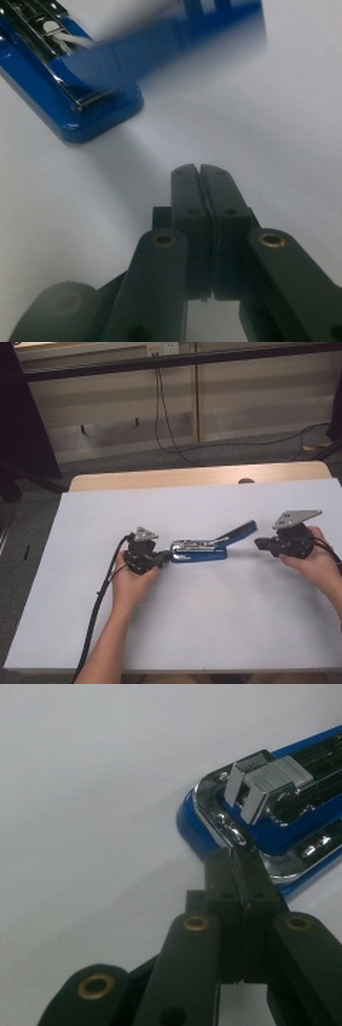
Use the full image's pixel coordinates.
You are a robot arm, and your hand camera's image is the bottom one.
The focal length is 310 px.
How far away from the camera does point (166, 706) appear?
0.17 metres

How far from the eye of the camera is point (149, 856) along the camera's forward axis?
4.74 inches

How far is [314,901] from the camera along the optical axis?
114 millimetres

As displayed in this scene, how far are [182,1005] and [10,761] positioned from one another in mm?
134

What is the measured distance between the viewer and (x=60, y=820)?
0.417 feet

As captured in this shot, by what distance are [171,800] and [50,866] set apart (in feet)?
0.18

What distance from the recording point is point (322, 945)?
0.06 meters

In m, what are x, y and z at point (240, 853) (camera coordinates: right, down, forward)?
(0.021, -0.001, 0.093)

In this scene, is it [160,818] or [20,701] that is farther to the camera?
[20,701]

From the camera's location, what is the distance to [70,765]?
0.14m

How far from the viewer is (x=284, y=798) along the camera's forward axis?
9.7 cm

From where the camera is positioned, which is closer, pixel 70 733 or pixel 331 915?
pixel 331 915

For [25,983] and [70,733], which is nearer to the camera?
[25,983]

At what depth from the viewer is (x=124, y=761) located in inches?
5.75

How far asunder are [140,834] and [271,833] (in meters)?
0.05

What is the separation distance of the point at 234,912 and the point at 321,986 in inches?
1.07

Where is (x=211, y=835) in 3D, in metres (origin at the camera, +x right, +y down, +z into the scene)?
(0.015, -0.007, 0.114)

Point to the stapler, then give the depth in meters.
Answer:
(326, 804), 0.114 meters
